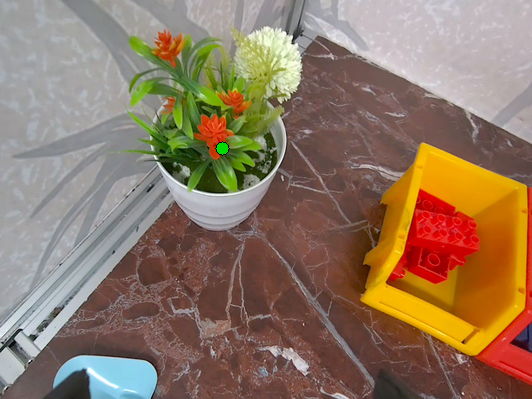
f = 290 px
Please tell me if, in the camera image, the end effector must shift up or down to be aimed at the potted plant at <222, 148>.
up
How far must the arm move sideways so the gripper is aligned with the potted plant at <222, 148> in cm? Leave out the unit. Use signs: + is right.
-0.4
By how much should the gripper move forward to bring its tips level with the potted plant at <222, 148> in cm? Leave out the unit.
16.6
